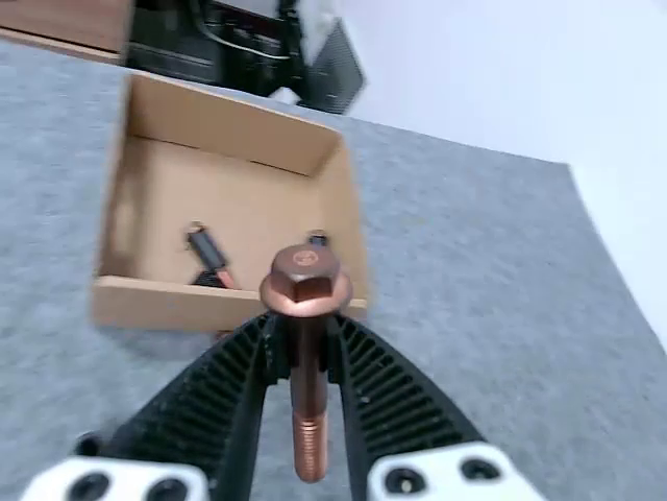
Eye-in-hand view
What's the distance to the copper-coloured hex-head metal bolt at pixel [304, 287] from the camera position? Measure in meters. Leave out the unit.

0.115

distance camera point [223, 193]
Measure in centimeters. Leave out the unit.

45.1

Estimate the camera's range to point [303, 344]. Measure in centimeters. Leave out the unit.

12.2

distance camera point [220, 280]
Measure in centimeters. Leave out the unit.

38.0

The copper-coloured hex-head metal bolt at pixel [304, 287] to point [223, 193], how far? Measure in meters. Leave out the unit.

0.352

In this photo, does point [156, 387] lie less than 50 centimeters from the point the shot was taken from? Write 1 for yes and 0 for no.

1

